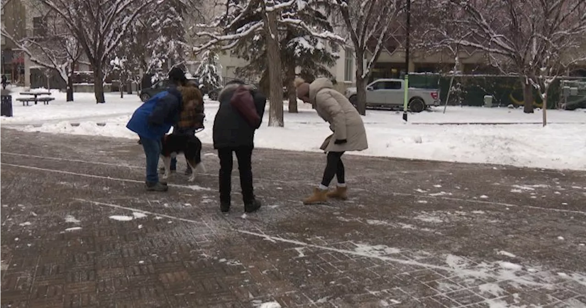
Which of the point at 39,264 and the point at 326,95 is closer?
the point at 39,264

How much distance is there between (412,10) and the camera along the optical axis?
79.2 feet

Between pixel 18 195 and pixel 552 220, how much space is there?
21.4ft

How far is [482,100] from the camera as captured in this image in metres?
35.0

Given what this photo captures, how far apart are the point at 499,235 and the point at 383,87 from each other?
24544mm

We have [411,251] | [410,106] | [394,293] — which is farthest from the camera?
[410,106]

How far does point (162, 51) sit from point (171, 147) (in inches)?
1327

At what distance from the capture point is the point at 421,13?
24.1 m

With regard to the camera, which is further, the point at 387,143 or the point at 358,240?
the point at 387,143

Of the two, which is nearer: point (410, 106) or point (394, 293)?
point (394, 293)

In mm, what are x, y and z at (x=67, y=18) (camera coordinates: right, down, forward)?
(-10972, -6572, 28188)

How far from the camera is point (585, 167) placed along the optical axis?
10.5 meters

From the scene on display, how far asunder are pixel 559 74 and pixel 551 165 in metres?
23.0

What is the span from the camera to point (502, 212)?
22.2 ft

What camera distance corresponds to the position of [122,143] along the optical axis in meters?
13.5

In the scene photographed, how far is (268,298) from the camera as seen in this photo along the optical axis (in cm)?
404

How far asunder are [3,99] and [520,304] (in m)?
21.3

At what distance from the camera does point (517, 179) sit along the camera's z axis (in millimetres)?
9148

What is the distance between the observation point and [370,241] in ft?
17.9

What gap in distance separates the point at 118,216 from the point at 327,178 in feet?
7.92

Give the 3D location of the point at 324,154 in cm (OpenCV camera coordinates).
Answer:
(65, 0, 1204)

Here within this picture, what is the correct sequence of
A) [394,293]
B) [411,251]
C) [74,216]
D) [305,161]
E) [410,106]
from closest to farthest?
1. [394,293]
2. [411,251]
3. [74,216]
4. [305,161]
5. [410,106]

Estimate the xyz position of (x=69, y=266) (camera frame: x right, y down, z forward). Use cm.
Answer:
(-181, 92, 471)
